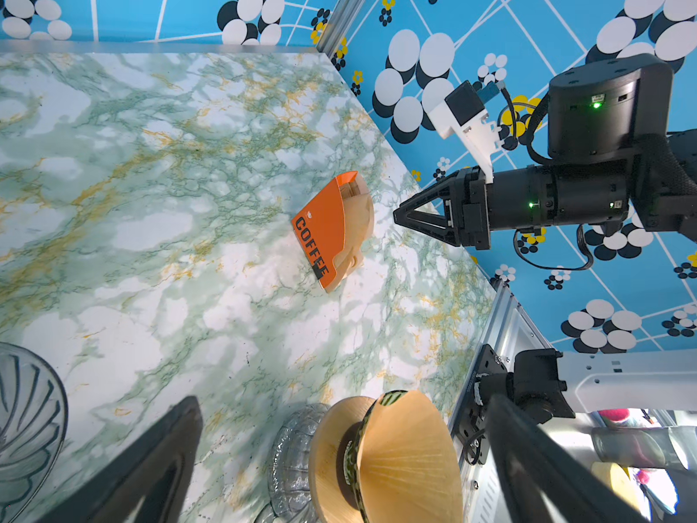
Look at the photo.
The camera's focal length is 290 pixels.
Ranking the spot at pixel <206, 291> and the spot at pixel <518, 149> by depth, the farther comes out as the spot at pixel <518, 149>.
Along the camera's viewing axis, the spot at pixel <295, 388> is 36 cm out.
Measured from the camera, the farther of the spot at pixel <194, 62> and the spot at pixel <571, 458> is the spot at pixel <194, 62>.
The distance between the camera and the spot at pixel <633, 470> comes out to 73 cm.
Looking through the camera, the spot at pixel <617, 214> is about 26 cm away.
